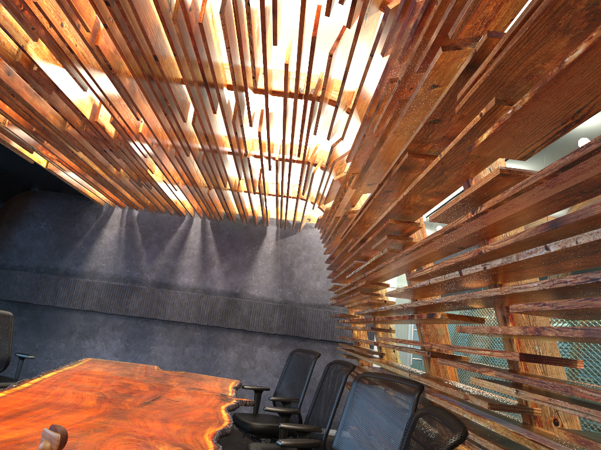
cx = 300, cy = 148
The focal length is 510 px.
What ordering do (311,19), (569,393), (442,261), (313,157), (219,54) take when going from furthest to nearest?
(442,261) > (313,157) > (311,19) > (219,54) > (569,393)

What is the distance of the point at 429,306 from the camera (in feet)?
8.67

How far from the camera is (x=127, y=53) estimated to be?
329cm

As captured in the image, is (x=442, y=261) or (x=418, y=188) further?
(x=442, y=261)

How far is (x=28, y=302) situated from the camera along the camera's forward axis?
7.96 m

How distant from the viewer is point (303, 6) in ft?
8.27

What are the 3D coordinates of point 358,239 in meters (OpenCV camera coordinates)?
(0.48, 0.76, 4.23)

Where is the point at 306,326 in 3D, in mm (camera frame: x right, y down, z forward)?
(87, 2779, 8016)

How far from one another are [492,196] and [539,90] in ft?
2.14

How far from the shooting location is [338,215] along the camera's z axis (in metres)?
5.76

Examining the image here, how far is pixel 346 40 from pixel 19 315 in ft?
23.0

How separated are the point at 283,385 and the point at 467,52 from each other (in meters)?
4.32

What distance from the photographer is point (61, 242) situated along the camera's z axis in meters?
8.29

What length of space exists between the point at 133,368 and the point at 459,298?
441 cm

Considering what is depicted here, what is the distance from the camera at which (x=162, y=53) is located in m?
3.34

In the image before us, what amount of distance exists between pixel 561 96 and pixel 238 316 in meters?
7.41

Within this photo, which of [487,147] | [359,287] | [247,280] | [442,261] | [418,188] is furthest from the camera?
[247,280]

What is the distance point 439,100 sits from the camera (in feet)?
6.78

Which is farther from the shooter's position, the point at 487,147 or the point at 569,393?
the point at 487,147

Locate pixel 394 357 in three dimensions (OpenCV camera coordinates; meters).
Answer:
(0.89, 1.98, 4.85)

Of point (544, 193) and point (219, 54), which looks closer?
point (544, 193)

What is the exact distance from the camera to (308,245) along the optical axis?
27.7 feet

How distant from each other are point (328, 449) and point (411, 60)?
19.9 feet
